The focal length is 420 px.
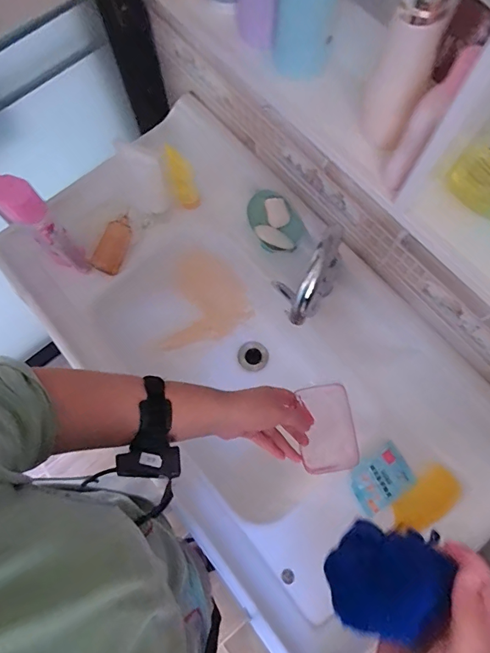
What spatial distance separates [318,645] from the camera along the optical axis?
0.61 meters

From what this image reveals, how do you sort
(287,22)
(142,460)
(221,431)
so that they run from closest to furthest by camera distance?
(287,22) < (142,460) < (221,431)

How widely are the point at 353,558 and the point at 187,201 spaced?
608 millimetres

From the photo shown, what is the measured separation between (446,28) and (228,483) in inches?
28.85

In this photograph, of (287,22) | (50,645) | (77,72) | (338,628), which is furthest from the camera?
(77,72)

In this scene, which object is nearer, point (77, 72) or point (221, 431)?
point (221, 431)

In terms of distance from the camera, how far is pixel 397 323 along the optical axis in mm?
741

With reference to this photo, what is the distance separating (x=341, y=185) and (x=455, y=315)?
0.794 ft

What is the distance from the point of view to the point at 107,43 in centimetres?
72.2

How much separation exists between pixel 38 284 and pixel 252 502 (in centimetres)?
57.7

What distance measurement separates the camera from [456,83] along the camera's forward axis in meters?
0.31

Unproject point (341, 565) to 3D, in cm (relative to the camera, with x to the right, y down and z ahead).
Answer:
(8.0, 19.9, 35.6)

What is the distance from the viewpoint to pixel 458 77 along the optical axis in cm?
31.1

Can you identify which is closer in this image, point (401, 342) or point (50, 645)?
point (50, 645)

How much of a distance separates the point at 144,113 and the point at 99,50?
17.4cm

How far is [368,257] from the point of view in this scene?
67.8 centimetres

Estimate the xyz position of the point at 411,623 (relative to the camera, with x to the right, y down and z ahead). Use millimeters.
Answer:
(121, 216, 312)

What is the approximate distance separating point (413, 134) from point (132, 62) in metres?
0.65

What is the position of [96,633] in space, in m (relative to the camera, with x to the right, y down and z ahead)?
(-0.091, 0.188, 0.255)

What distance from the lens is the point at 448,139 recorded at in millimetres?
341

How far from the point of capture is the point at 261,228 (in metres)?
0.70

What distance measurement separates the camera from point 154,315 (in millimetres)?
828

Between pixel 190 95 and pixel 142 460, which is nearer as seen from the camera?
pixel 142 460
